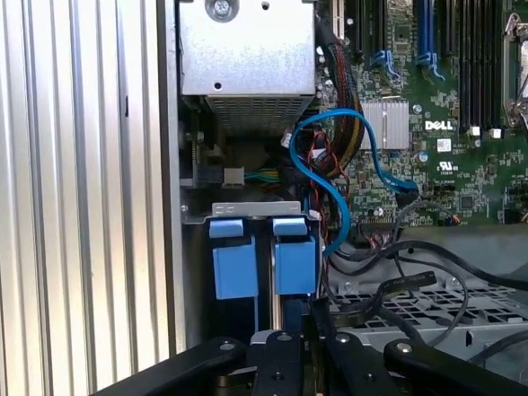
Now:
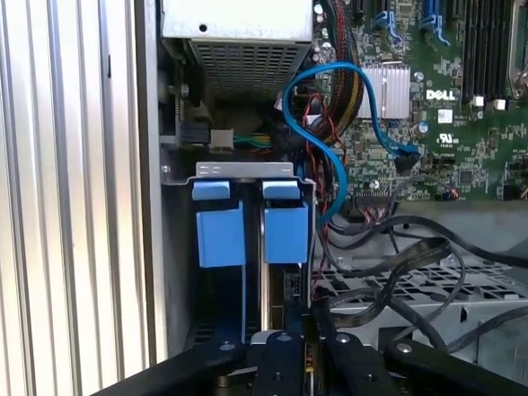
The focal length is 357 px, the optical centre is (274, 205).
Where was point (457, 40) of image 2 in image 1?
[452, 74]
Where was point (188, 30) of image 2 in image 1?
[204, 89]
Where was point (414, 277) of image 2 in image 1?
[420, 301]
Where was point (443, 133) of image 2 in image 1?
[442, 161]
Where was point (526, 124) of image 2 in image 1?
[523, 150]
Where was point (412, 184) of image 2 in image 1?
[415, 210]
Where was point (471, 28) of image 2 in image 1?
[465, 62]
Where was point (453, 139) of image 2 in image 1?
[453, 167]
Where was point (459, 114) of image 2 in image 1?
[457, 143]
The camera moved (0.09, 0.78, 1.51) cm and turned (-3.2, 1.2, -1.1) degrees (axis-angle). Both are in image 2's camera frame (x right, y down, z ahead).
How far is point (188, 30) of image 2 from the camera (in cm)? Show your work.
Match in image 1: (204, 89)
Lens distortion: small
Without the rotation = (204, 89) rotated by (3.2, -1.2, 1.1) degrees = (197, 65)
Shift in y = 65 − 30 = 35 px
Pixels from centre = 65 − 205 = -140 px
Depth = (focal length × move down − pixels from centre × move ahead) ÷ shift = (357 × 0.78 − (-140) × 1.51) ÷ 35 = (278.46 − (-211.4)) ÷ 35 = 489.86 ÷ 35 = 14.0 cm
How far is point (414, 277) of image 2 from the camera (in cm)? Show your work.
Match in image 1: (420, 301)
Lens distortion: small
Without the rotation = (420, 301) rotated by (3.2, -1.2, 1.1) degrees = (408, 282)
Shift in x = 408 − 414 = -6 px, too small to triangulate
Estimated depth ≈ 29.6 cm
